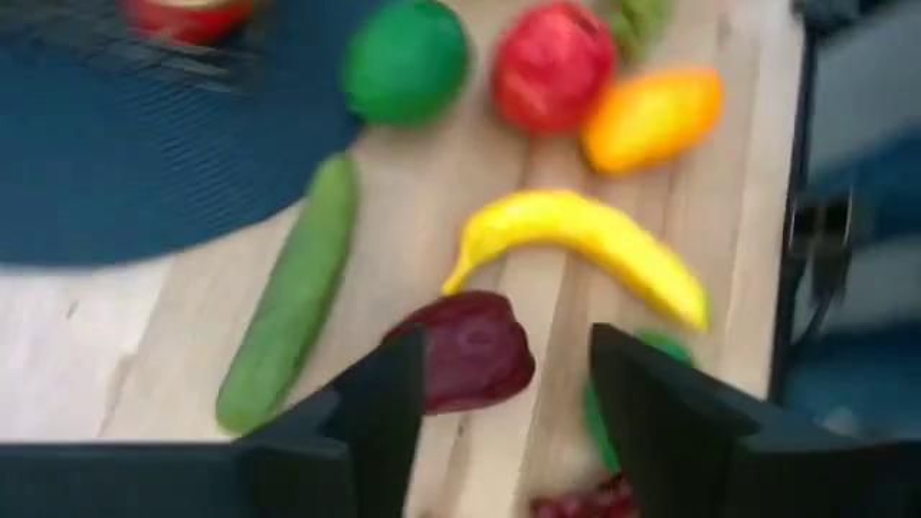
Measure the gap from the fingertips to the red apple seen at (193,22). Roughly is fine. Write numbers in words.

Ten inches

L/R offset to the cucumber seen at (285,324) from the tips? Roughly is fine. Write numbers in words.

Four inches left

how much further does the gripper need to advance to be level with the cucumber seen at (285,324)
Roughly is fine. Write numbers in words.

Five inches

